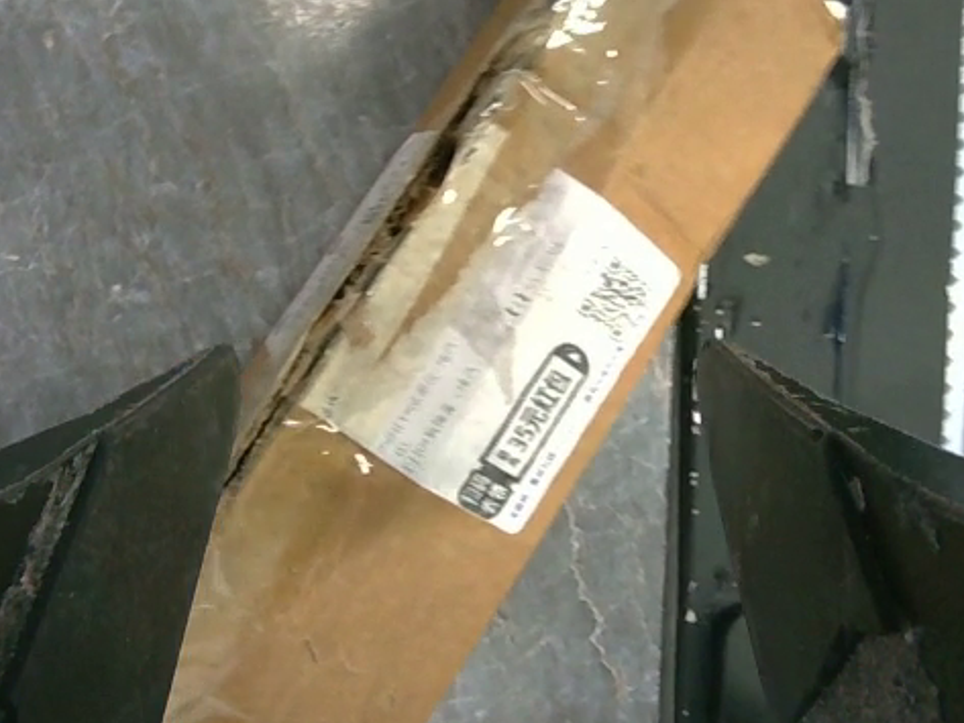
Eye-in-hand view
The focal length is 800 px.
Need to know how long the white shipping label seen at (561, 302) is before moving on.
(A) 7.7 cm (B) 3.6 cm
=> (A) 7.7 cm
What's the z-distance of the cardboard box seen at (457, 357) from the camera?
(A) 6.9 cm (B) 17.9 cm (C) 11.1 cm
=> (B) 17.9 cm
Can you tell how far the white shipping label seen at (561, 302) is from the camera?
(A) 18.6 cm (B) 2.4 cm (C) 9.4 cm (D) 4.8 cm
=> (A) 18.6 cm
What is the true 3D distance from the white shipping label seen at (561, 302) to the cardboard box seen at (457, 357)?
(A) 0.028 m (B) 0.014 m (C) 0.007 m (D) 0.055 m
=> (A) 0.028 m
